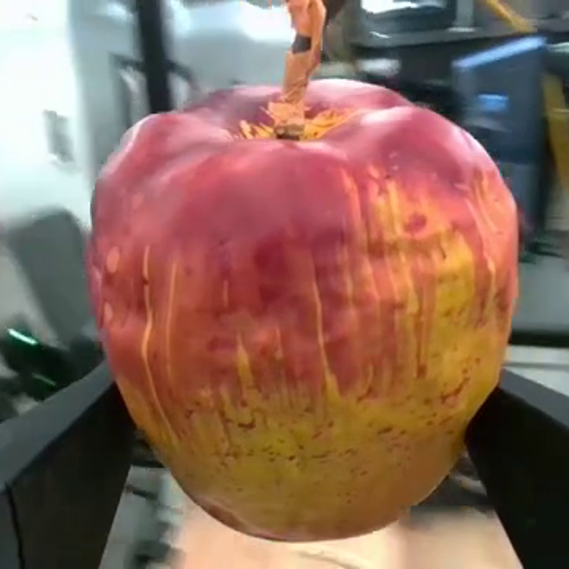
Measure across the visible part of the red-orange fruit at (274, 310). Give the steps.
Actual span ≈ 6.6 cm
Endpoints: (97, 310), (512, 310)
Span in the image = 512 − 97 = 415 px
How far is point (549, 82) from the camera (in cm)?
90.7
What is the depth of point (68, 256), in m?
1.69
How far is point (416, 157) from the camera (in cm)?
7.4
